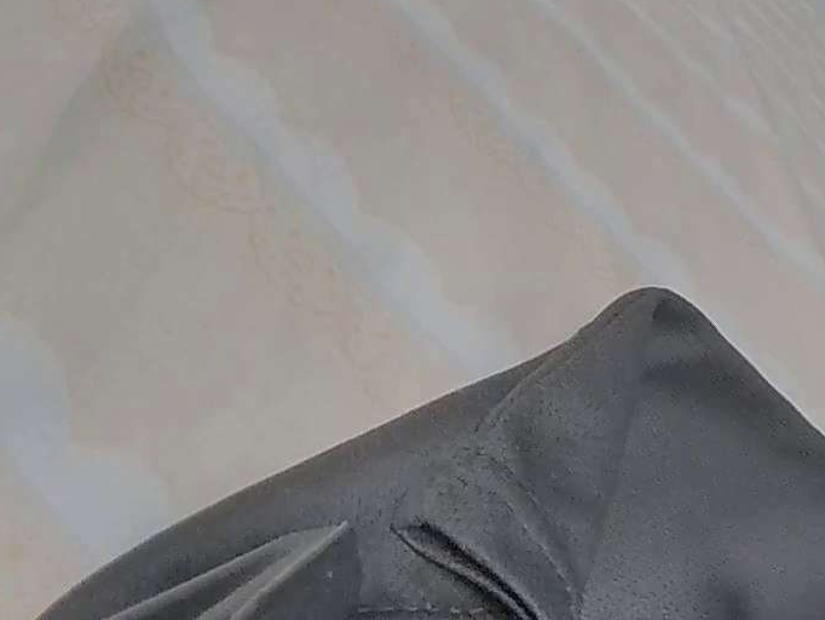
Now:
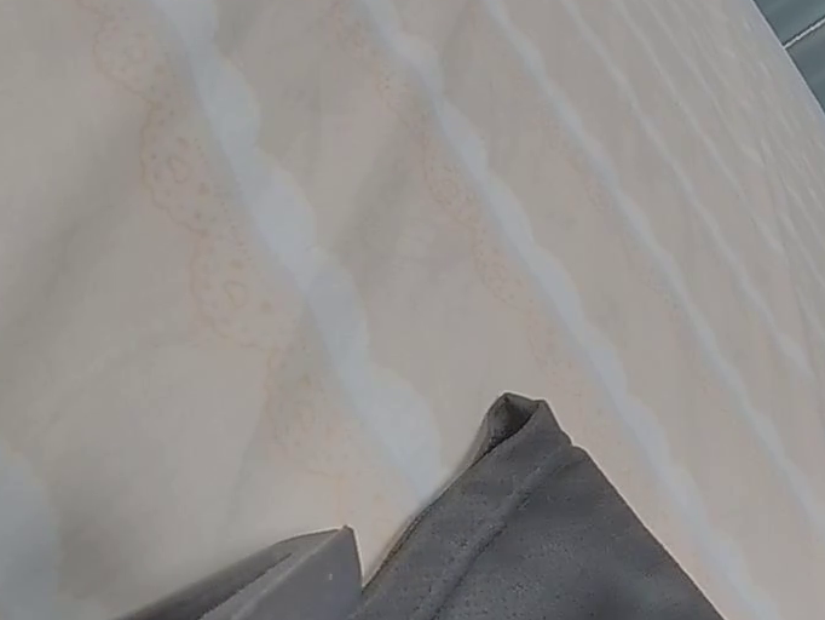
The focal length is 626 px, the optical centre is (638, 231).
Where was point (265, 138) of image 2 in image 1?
out of view
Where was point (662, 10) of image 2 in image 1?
out of view
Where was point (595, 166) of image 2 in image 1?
out of view
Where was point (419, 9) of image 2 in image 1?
out of view
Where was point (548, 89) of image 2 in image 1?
out of view
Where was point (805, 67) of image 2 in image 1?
out of view
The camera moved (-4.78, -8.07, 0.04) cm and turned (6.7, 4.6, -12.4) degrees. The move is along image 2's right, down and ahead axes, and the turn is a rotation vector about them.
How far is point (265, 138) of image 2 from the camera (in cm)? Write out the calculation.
Same point in image 1: out of view, so can't triangulate
Estimated depth: about 13.1 cm
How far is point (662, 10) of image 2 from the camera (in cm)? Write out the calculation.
Same point in image 1: out of view, so can't triangulate
Estimated depth: about 48.5 cm
